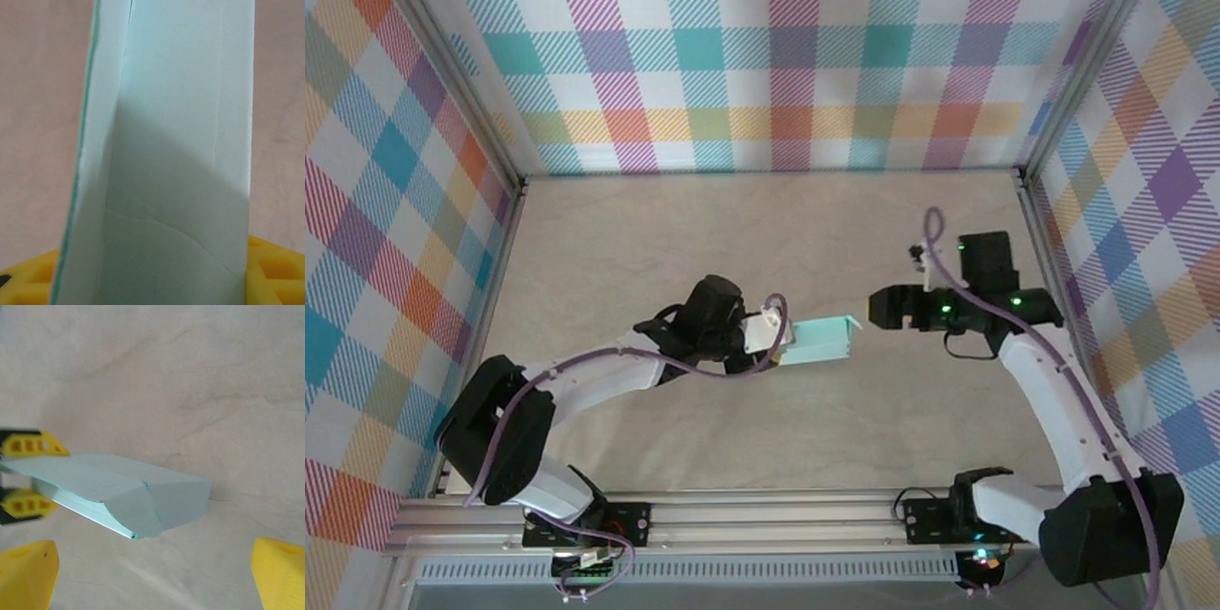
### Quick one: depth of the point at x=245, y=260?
The photo places the point at x=245, y=260 at a depth of 0.061 metres.

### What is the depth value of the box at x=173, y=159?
The camera sees the box at x=173, y=159 at a depth of 0.066 metres.

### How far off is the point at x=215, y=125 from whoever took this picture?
The range from the camera to the point at x=215, y=125 is 0.067 metres.

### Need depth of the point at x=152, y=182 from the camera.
Seen from the camera, the point at x=152, y=182 lies at a depth of 0.065 metres.

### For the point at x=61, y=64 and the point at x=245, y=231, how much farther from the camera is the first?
Taking the point at x=245, y=231 as the reference, the point at x=61, y=64 is farther away by 0.217 metres.

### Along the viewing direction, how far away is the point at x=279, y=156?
The point at x=279, y=156 lies at roughly 0.180 metres from the camera.

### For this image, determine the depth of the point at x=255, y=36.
From the lens, the point at x=255, y=36 is about 0.219 metres away.

